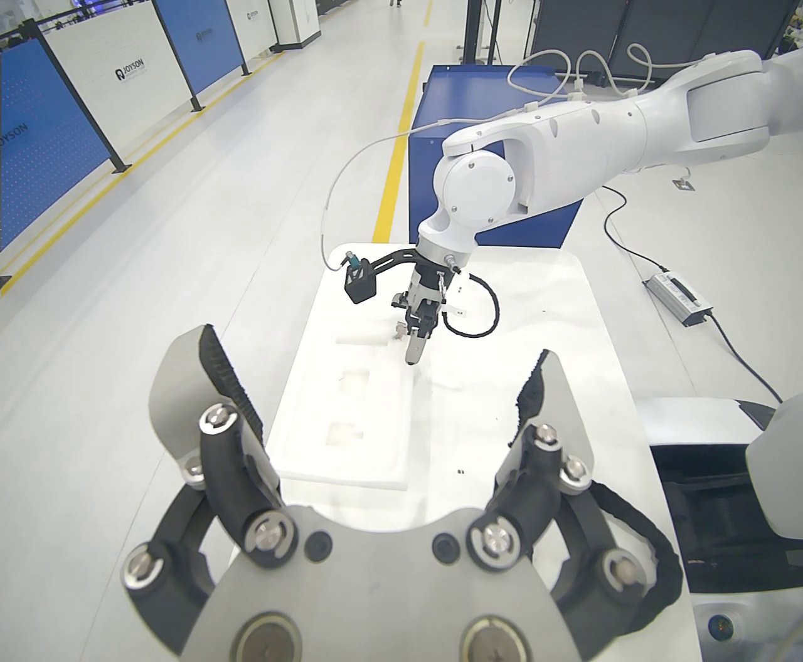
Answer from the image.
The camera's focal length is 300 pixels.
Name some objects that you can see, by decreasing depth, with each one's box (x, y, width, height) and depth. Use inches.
- white barrier panel: [226, 0, 51, 61], 159.7 in
- blue barrier panel: [157, 0, 85, 93], 127.7 in
- white barrier panel: [46, 2, 145, 147], 95.3 in
- silver power adapter: [644, 271, 69, 56], 49.1 in
- blue barrier panel: [408, 65, 174, 183], 32.9 in
- white foam tray: [267, 289, 146, 201], 18.4 in

